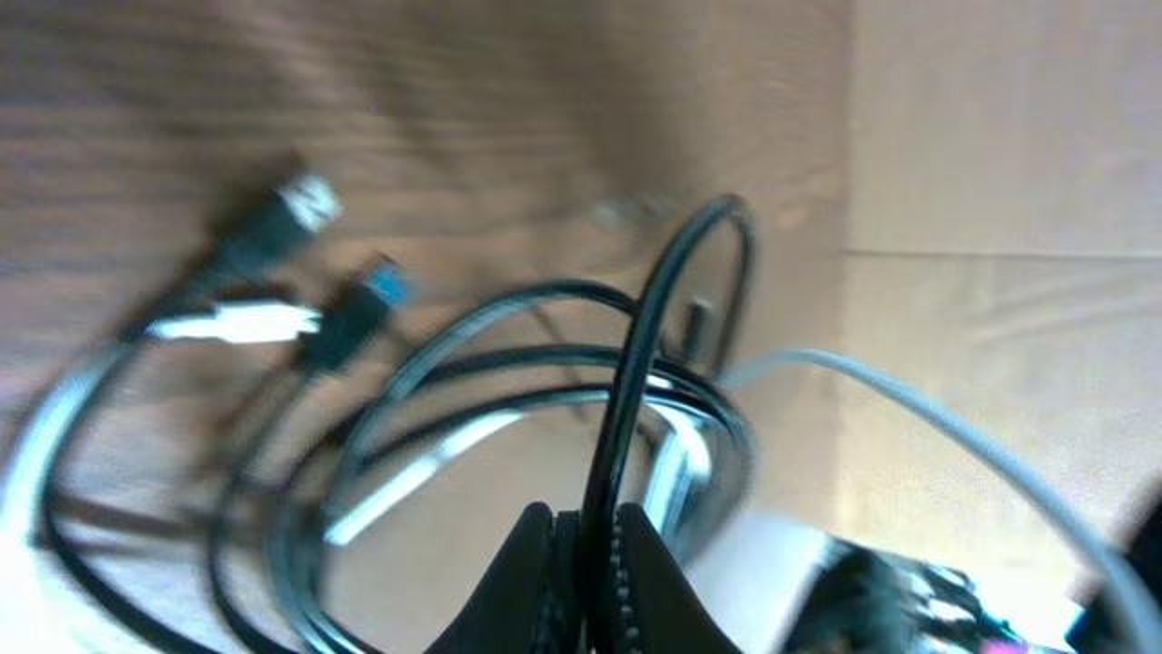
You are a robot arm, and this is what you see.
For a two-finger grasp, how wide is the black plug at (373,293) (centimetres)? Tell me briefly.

Probably around 1.4 cm.

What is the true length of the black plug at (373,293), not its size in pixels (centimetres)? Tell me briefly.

I'd put the black plug at (373,293) at 4.4 cm.

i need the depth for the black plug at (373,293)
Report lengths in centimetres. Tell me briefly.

The depth is 19.1 cm.

